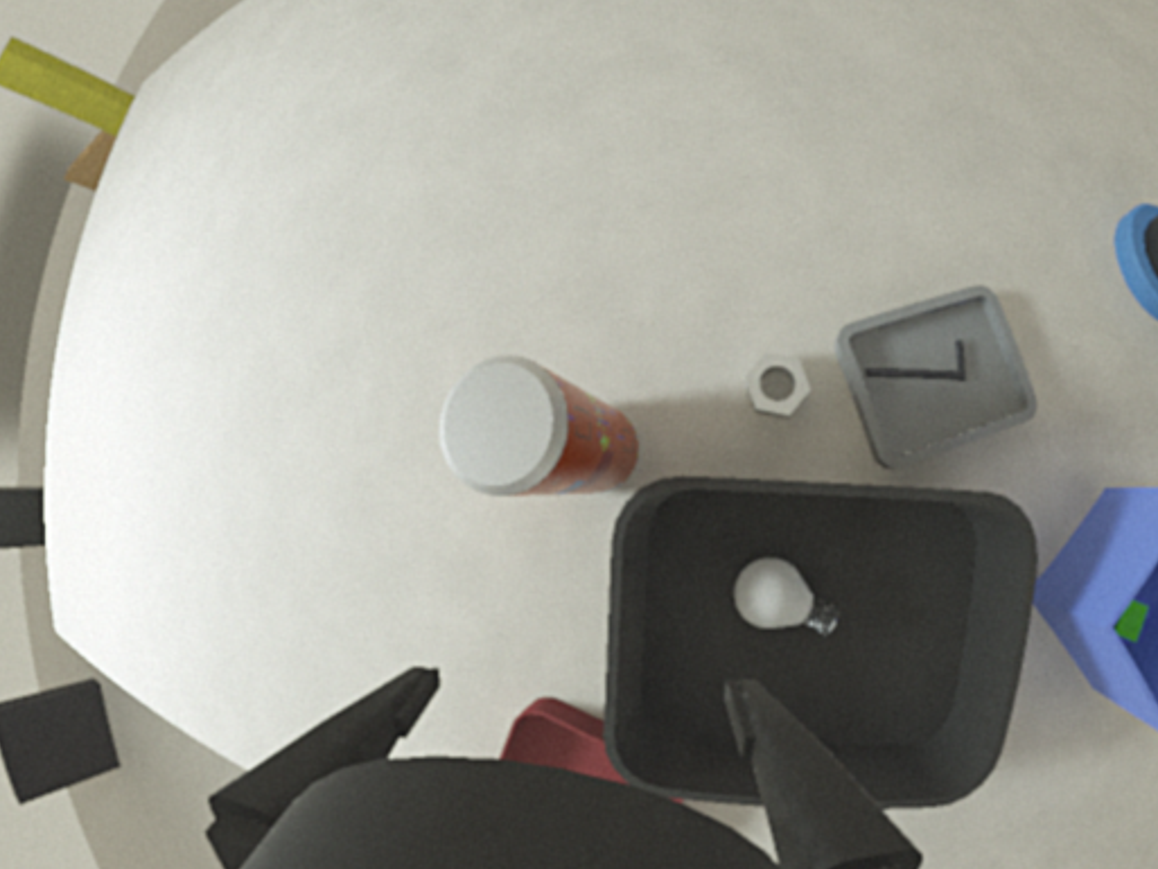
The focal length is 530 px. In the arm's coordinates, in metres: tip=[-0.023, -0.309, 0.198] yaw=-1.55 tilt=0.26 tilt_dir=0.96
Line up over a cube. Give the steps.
Cube: pixel (1132, 621)
Going straight down, the gripper lands at: (688, 560)
Offset right in the picture ≈ 0.288 m
Offset up in the picture ≈ -0.035 m
Picture right, in the arm's axes = (cos(yaw), sin(yaw)) = (cos(-1.55), sin(-1.55)) = (0.021, -1.000)
Picture up, in the arm's axes = (-sin(yaw), cos(yaw)) = (1.000, 0.021)
Move = offset right × picture right + offset up × picture up = 0.288 × (0.021, -1.000) + (-0.035) × (1.000, 0.021) = (-0.029, -0.289) m
New position = tip + move = (-0.023, -0.309) + (-0.029, -0.289) = (-0.052, -0.598) m
Length of the move = √((-0.029)² + (-0.289)²) = 0.290 m
Lined up already (within 0.02 m)? 0.290 ≥ 0.02, so no
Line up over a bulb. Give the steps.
Bulb: pixel (782, 599)
Going straight down, the gripper lands at: (688, 560)
Offset right in the picture ≈ 0.052 m
Offset up in the picture ≈ -0.014 m
Picture right, in the arm's axes = (cos(yaw), sin(yaw)) = (cos(-1.55), sin(-1.55)) = (0.021, -1.000)
Picture up, in the arm's axes = (-sin(yaw), cos(yaw)) = (1.000, 0.021)
Move = offset right × picture right + offset up × picture up = 0.052 × (0.021, -1.000) + (-0.014) × (1.000, 0.021) = (-0.013, -0.052) m
New position = tip + move = (-0.023, -0.309) + (-0.013, -0.052) = (-0.036, -0.361) m
Length of the move = √((-0.013)² + (-0.052)²) = 0.054 m
Lined up already (within 0.02 m)? 0.054 ≥ 0.02, so no
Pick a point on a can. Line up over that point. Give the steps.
Can: pixel (533, 432)
Going straight down, the gripper lands at: (688, 560)
Offset right in the picture ≈ -0.041 m
Offset up in the picture ≈ 0.060 m
Picture right, in the arm's axes = (cos(yaw), sin(yaw)) = (cos(-1.55), sin(-1.55)) = (0.021, -1.000)
Picture up, in the arm's axes = (-sin(yaw), cos(yaw)) = (1.000, 0.021)
Move = offset right × picture right + offset up × picture up = -0.041 × (0.021, -1.000) + 0.060 × (1.000, 0.021) = (0.059, 0.042) m
New position = tip + move = (-0.023, -0.309) + (0.059, 0.042) = (0.036, -0.267) m
Length of the move = √(0.059² + 0.042²) = 0.072 m
Lined up already (within 0.02 m)? 0.072 ≥ 0.02, so no
